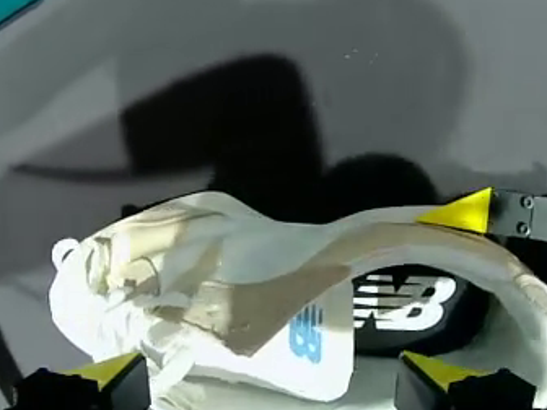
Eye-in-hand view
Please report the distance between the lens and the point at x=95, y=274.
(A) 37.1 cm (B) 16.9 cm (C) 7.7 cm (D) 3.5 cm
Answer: (B) 16.9 cm
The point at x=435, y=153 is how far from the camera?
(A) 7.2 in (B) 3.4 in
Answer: (A) 7.2 in
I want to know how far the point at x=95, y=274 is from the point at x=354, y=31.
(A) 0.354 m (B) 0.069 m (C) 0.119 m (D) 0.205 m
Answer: (D) 0.205 m
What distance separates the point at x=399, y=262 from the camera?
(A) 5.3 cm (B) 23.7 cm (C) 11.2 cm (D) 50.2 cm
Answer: (C) 11.2 cm
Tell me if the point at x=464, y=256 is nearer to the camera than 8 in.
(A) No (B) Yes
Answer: (B) Yes
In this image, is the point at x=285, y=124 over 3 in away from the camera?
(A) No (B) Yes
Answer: (B) Yes
